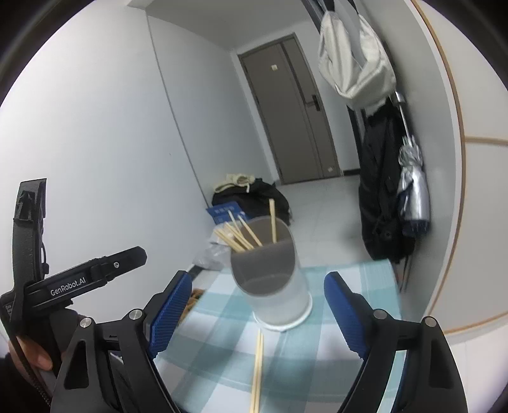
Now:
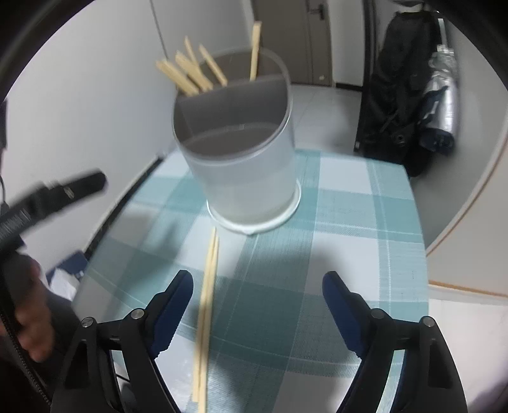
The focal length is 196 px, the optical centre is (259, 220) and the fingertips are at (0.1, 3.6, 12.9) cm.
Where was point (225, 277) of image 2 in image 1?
[268, 357]
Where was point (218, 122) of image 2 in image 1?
[258, 269]
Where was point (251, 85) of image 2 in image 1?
[274, 246]
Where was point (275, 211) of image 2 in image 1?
[297, 315]
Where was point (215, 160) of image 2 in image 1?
[260, 296]
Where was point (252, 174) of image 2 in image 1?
[281, 301]
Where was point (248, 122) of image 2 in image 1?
[275, 272]
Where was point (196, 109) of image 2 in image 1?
[244, 262]
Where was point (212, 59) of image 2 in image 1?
[248, 225]
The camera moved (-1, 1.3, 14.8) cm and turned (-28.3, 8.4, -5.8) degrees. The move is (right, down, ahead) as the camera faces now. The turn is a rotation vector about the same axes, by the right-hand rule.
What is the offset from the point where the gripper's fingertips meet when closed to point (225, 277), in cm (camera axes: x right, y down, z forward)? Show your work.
Same point in image 1: (268, 357)
Lens distortion: too large to triangulate
Estimated depth ~ 18.8 cm
Right of the camera ~ -3.4 cm
Down from the camera ~ 5.7 cm
From the fingertips = (right, down, depth) - fingertips = (-3.4, 5.7, 18.8) - (0.1, 3.6, 12.9) = (-3.5, 2.1, 5.9) cm
Is that point where the fingertips would close? no
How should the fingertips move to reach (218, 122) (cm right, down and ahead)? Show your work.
Same point in image 1: (258, 269)
Lens distortion: too large to triangulate
Estimated depth ~ 17.4 cm
Right of the camera ~ -4.0 cm
Down from the camera ~ -9.7 cm
From the fingertips = (right, down, depth) - fingertips = (-4.0, -9.7, 17.4) - (0.1, 3.6, 12.9) = (-4.1, -13.3, 4.5) cm
Is that point where the fingertips would close? no
